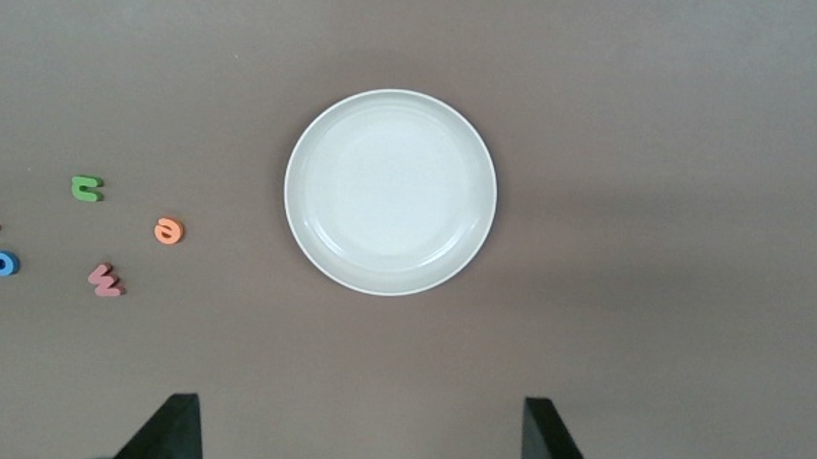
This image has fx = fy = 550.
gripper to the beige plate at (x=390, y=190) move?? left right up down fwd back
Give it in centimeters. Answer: 0.2 cm right; 3.6 cm up; 37.7 cm forward
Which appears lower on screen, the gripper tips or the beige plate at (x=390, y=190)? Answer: the gripper tips
